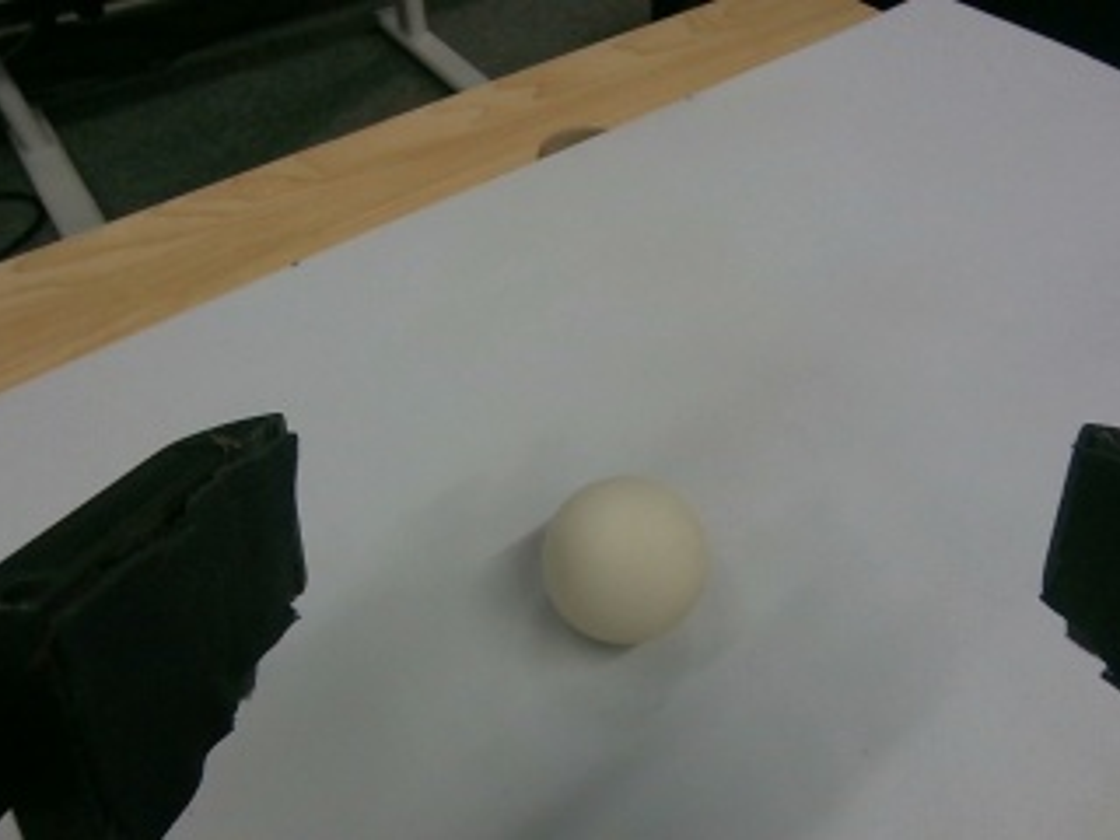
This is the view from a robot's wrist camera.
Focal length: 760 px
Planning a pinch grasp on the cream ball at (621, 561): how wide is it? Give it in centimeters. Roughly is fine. About 4 cm
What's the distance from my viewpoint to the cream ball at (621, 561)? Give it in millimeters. About 167 mm
